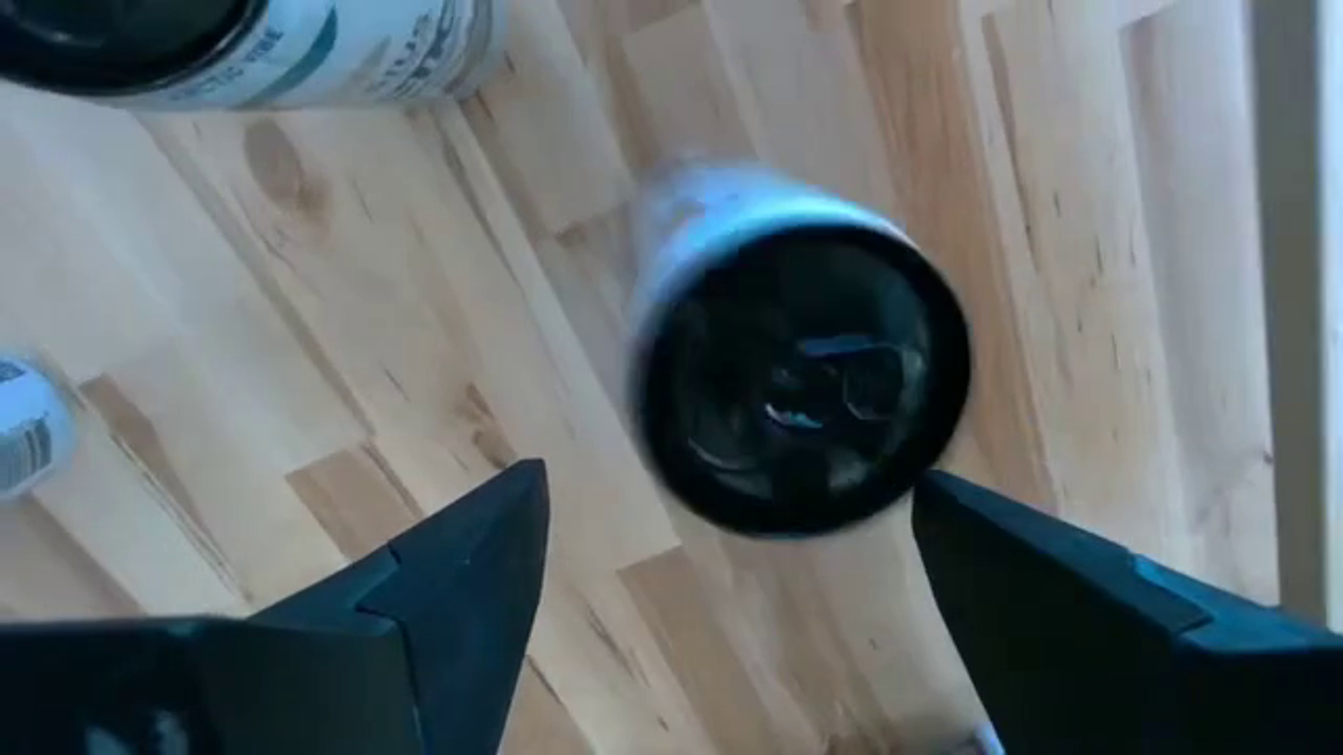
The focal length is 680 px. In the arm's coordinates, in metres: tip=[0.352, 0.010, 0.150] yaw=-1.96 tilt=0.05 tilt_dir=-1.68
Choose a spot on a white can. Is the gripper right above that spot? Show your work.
White can: at (34, 416)
Going straight down, the gripper lands at: (750, 490)
Offset right in the image ≈ -0.230 m
Offset up in the image ≈ -0.037 m (measured parallel to the ground, though from here the point appears above the landing spot)
Image right, in the arm's axes = (cos(yaw), sin(yaw)) = (cos(-1.96), sin(-1.96)) = (-0.379, -0.925)
Image up, in the arm's axes = (-sin(yaw), cos(yaw)) = (0.925, -0.379)
Move = offset right * image right + offset up * image up = -0.230 * (-0.379, -0.925) + (-0.037) * (0.925, -0.379) = (0.053, 0.227) m
Target = tip + move = (0.352, 0.010) + (0.053, 0.227) = (0.405, 0.237) m
Length of the move = sqrt(0.053^2 + 0.227^2) = 0.233 m
Lined up (within 0.02 m)? 0.233 >= 0.02, so no
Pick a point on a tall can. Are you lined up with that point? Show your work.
Tall can: at (129, 53)
Going straight down, the gripper lands at: (750, 490)
Offset right in the image ≈ -0.078 m
Offset up in the image ≈ 0.063 m
Image right, in the arm's axes = (cos(yaw), sin(yaw)) = (cos(-1.96), sin(-1.96)) = (-0.379, -0.925)
Image up, in the arm's axes = (-sin(yaw), cos(yaw)) = (0.925, -0.379)
Move = offset right * image right + offset up * image up = -0.078 * (-0.379, -0.925) + 0.063 * (0.925, -0.379) = (0.088, 0.048) m
Target = tip + move = (0.352, 0.010) + (0.088, 0.048) = (0.440, 0.058) m
Length of the move = sqrt(0.088^2 + 0.048^2) = 0.100 m
Lined up (within 0.02 m)? 0.100 >= 0.02, so no
